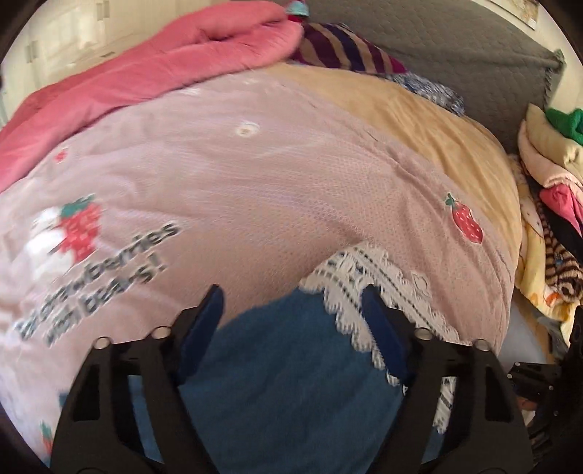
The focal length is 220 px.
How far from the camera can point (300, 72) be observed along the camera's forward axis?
52.5cm

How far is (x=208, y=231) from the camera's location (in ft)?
0.629

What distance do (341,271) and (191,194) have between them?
0.542 feet

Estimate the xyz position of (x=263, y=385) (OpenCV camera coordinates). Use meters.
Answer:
(-0.017, 0.094, 0.114)

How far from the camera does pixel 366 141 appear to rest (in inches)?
11.28

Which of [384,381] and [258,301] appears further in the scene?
[258,301]

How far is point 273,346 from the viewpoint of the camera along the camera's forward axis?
0.406 feet

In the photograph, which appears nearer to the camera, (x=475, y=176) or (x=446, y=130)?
(x=475, y=176)

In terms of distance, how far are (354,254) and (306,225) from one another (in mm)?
58

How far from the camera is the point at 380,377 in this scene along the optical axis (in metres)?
0.116

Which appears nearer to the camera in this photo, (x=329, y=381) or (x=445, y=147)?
(x=329, y=381)

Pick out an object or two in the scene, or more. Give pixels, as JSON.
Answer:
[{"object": "grey quilted headboard", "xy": [455, 54]}]

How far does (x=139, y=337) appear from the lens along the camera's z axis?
131 millimetres

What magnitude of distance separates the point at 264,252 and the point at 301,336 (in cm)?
7.9

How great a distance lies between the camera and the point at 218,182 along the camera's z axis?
0.736 ft

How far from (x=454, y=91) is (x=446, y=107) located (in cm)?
17.3

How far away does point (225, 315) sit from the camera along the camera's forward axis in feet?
0.496

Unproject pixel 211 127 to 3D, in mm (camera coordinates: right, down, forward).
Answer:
(-114, -150, 281)
